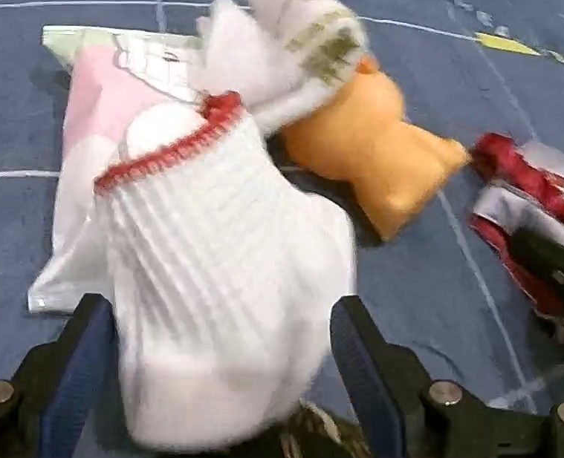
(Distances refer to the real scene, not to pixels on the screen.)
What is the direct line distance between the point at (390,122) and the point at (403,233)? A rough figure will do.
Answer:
5 cm
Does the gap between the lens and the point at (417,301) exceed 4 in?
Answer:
Yes
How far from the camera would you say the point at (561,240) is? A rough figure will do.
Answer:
19 cm
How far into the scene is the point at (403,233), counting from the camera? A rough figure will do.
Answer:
20 cm
